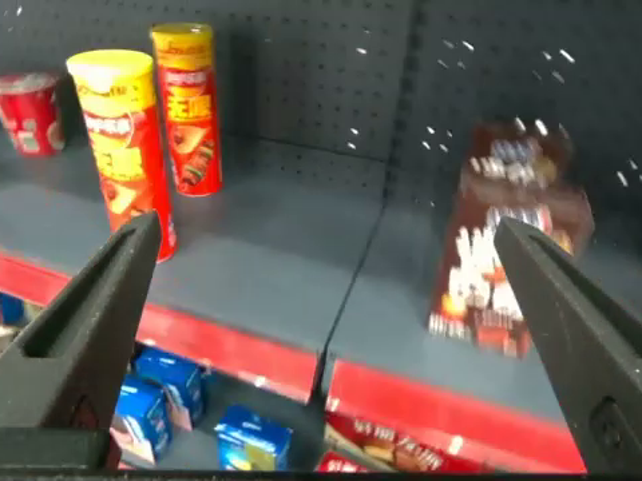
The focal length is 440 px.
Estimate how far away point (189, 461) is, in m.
0.715
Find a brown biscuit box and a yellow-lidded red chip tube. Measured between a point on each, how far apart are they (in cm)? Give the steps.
Brown biscuit box: at (472, 265), depth ≈ 36.2 cm
Yellow-lidded red chip tube: at (122, 147), depth ≈ 39.7 cm
Offset in the image plane ≈ 32.2 cm
Depth offset = 39.7 − 36.2 = 3.5 cm
Total distance = √(offset in the image plane² + depth offset²) = √(32.2² + 3.5²) = 32.4 cm
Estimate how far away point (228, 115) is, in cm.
65.6
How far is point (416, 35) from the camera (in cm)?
51.7
